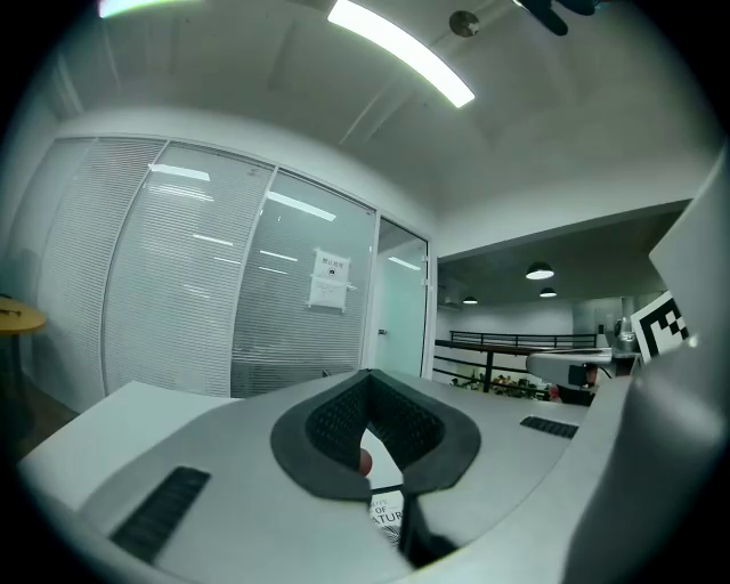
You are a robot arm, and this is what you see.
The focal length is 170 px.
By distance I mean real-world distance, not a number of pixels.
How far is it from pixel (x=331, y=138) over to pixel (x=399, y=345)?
269.7 cm
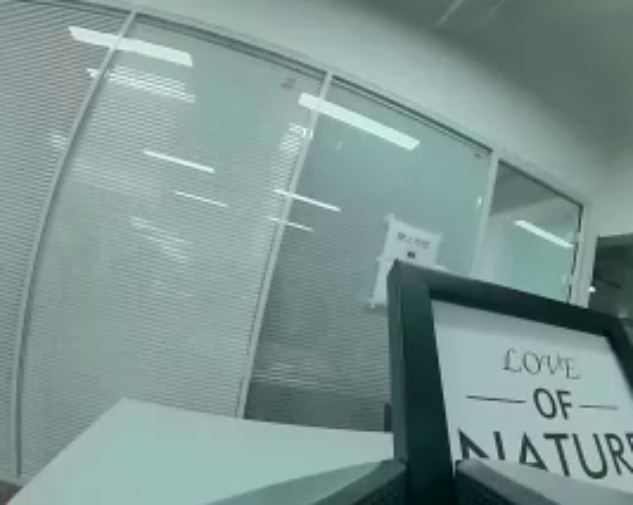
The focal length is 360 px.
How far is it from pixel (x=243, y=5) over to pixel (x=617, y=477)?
222.2 cm
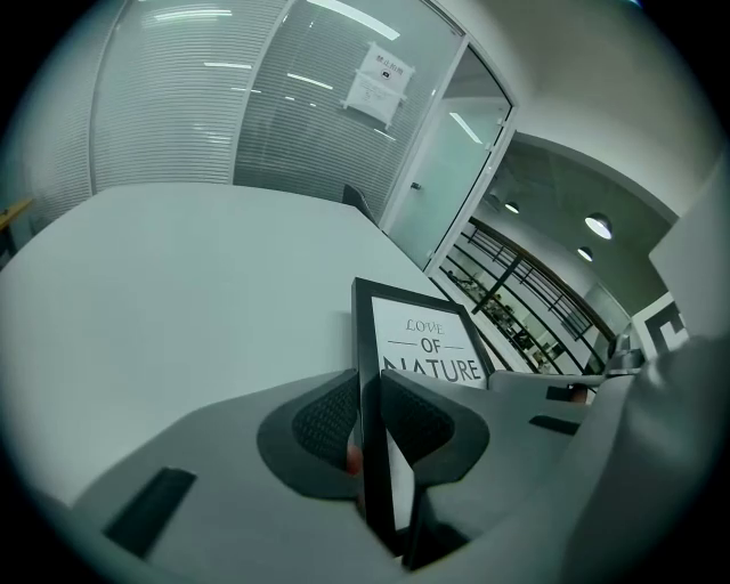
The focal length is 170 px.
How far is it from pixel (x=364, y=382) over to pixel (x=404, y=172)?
140.9 cm
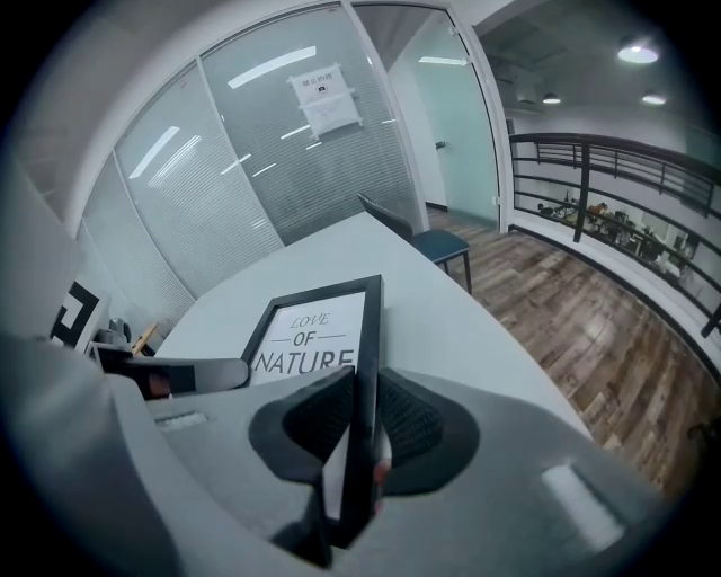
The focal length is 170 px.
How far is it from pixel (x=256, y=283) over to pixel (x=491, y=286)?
137.7 cm
